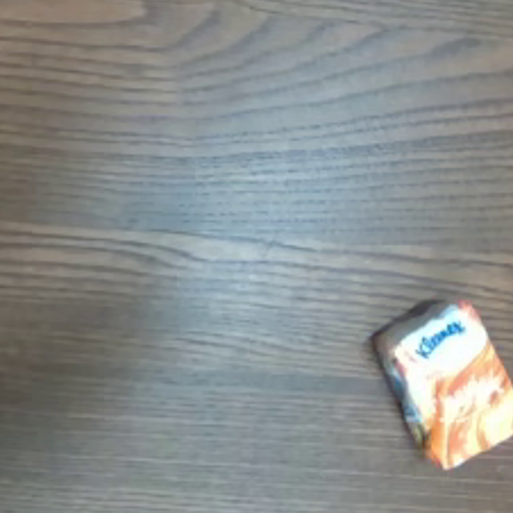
Q1. What's the z-distance of the orange packet at (446, 375) from the camera (centimetres)?
A1. 37.5

Q2. How long does the orange packet at (446, 375) measure from end to end (centimetres)?
A2. 7.9

Q3. check: width of the orange packet at (446, 375) < 4 centimetres? Write 1 for yes and 0 for no.
A3. 0

